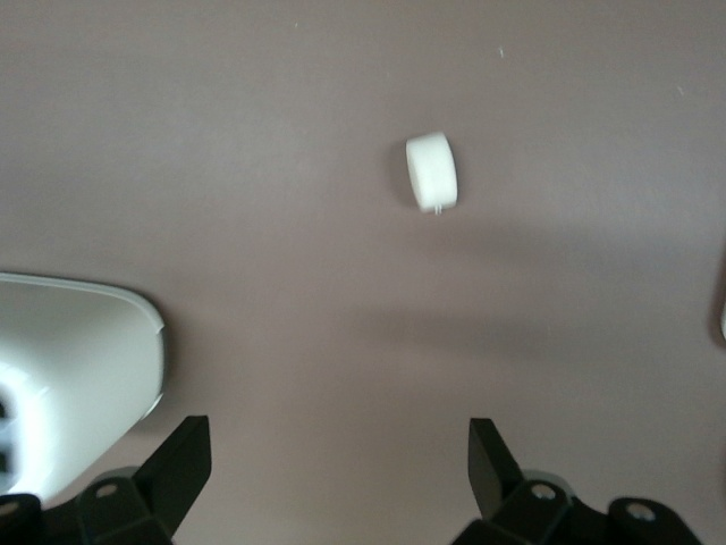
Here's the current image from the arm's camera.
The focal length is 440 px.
Operator: For this image, determine the depth of the toaster at (69, 375).
Robot: approximately 29.8 cm
Operator: What's the depth to point (431, 120)?
Robot: approximately 39.6 cm
Operator: How distant is point (431, 120) from the toaster at (69, 375)?
Robot: approximately 34.9 cm
Operator: farther from camera: point (149, 318) than point (60, 386)?
Robot: yes
Operator: How far does point (227, 179) lie from the point of view of this shot?
Robot: approximately 40.6 cm
Operator: If you measured straight from point (227, 179) to point (60, 386) with a ruler, what would you get?
Robot: approximately 21.4 cm
Operator: How far away does point (391, 509) sit from the point where this was shot?
Robot: approximately 46.8 cm
Operator: Along the viewing direction, how far away is point (394, 485)?
Robot: approximately 46.3 cm
